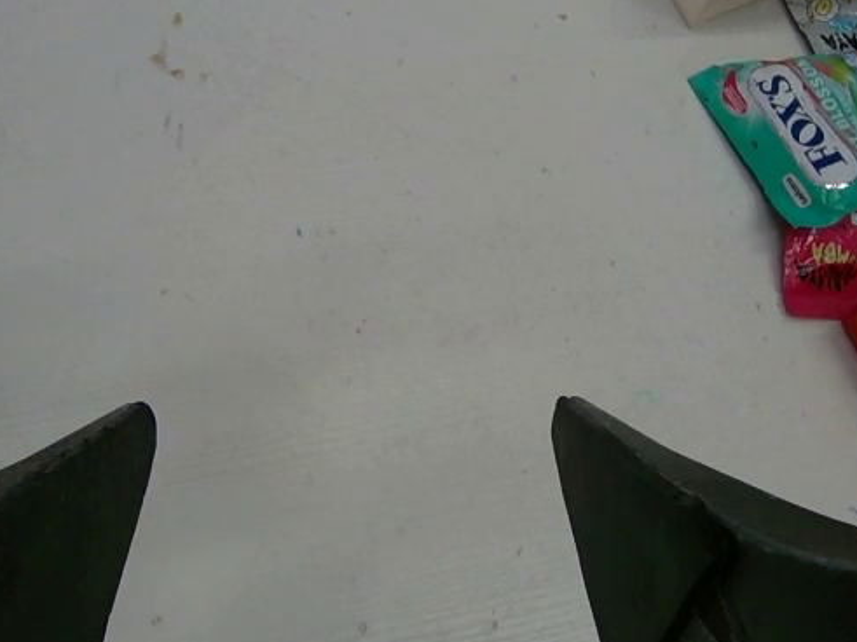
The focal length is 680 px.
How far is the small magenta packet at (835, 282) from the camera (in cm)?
42.6
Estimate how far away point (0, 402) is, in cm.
31.3
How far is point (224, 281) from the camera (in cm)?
35.5
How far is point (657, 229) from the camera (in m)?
0.426
